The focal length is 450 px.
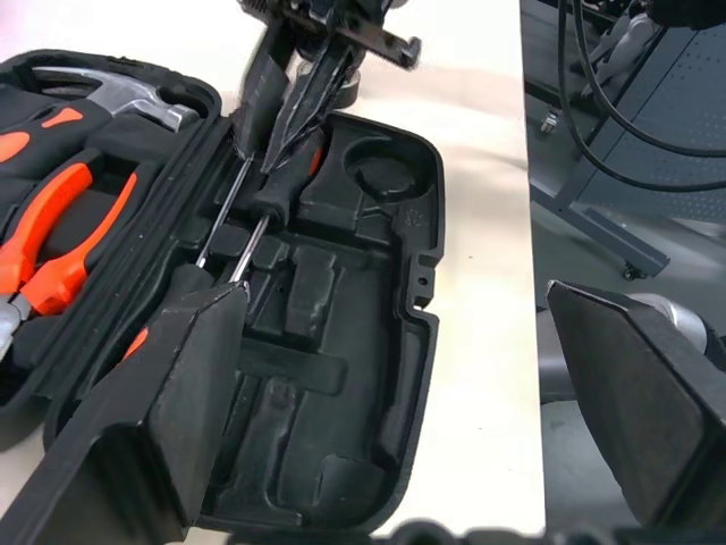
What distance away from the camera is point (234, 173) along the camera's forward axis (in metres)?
0.263

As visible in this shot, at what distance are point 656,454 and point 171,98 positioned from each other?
31.5 cm

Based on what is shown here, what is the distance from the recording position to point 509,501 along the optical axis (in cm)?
19.7

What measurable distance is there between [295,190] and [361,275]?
62 mm

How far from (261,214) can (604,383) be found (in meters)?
0.197

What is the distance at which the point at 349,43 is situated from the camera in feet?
0.758

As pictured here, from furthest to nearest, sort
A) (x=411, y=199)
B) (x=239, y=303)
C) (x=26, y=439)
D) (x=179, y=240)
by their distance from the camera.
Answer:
(x=411, y=199)
(x=179, y=240)
(x=26, y=439)
(x=239, y=303)

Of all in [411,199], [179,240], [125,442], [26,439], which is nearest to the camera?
[125,442]

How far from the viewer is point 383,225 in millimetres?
261

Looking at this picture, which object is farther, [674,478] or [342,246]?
[342,246]

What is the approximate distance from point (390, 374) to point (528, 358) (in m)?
0.082

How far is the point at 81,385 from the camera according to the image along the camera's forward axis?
0.175 m

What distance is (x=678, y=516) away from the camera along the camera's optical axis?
0.209 feet

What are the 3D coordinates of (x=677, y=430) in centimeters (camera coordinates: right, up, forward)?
(4.5, -2.2, 6.3)

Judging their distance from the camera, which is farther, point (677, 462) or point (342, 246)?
point (342, 246)

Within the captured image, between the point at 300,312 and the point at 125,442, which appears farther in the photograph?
the point at 300,312

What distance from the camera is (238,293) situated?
3.90 inches

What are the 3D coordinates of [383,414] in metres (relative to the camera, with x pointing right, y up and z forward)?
(0.010, -0.061, 0.195)

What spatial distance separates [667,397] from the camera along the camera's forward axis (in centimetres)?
6.4

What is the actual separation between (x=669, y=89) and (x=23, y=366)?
4.224 feet

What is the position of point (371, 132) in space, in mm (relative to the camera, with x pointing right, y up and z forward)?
(7, 94, 298)

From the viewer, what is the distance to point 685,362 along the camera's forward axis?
6.5 centimetres

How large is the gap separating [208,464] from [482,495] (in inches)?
6.14
